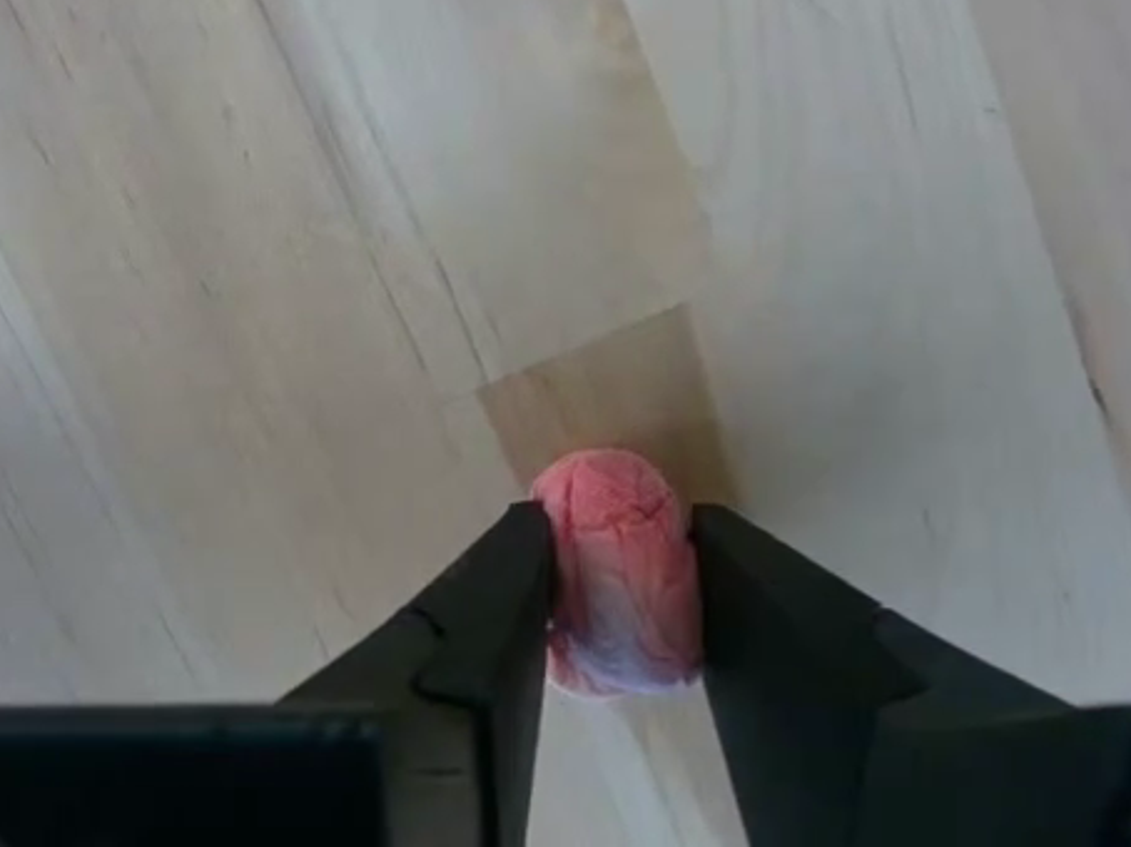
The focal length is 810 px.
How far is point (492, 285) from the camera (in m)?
0.11
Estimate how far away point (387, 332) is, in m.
0.11
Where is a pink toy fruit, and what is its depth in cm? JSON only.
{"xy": [614, 564], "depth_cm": 9.2}
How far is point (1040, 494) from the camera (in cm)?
11.9
